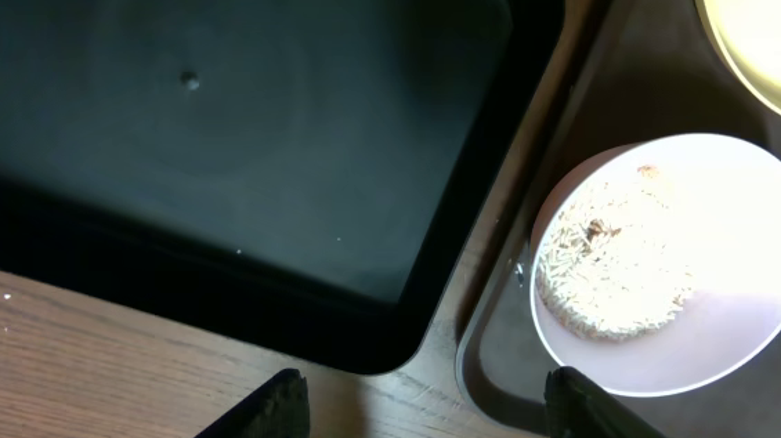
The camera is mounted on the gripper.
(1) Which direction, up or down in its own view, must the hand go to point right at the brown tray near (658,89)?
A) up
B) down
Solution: A) up
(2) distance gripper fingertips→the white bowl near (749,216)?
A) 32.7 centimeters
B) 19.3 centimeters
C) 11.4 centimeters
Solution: B) 19.3 centimeters
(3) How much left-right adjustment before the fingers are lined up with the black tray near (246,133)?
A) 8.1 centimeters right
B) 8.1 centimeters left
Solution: B) 8.1 centimeters left
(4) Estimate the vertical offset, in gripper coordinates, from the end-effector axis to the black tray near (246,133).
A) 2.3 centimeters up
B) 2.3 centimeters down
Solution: A) 2.3 centimeters up
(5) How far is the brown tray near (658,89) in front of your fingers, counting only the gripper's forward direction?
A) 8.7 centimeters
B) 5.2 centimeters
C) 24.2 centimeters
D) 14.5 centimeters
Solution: D) 14.5 centimeters
